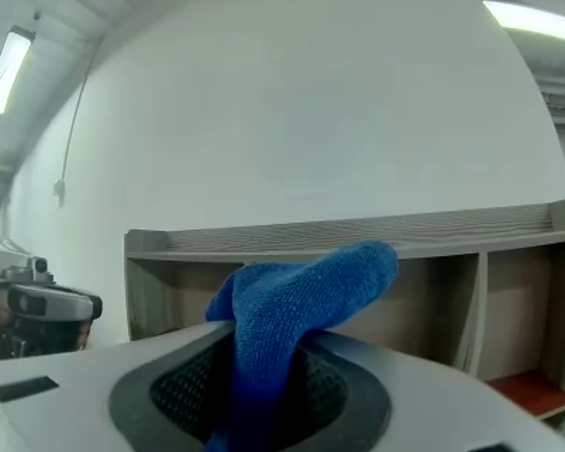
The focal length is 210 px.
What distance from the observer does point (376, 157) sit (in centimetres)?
38.6

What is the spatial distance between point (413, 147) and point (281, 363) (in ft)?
1.418

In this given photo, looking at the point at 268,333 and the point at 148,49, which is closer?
the point at 268,333

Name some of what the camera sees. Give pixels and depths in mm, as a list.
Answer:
- shelf (431, 234): 333 mm

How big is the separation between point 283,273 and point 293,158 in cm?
37.6

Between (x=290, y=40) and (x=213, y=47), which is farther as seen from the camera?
(x=213, y=47)

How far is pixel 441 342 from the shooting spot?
300 mm

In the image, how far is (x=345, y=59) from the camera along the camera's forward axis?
413mm

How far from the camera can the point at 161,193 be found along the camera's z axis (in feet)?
1.859

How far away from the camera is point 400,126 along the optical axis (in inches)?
14.65

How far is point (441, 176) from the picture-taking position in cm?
34.5

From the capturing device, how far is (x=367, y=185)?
389 mm

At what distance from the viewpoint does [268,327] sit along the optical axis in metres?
0.083

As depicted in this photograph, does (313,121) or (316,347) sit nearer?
(316,347)

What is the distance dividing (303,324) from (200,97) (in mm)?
675

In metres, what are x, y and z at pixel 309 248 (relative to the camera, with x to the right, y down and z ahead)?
(0.051, 0.042, 0.398)

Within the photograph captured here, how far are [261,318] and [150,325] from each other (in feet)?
1.684

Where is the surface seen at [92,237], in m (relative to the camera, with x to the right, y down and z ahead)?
(-0.806, 0.052, 0.701)
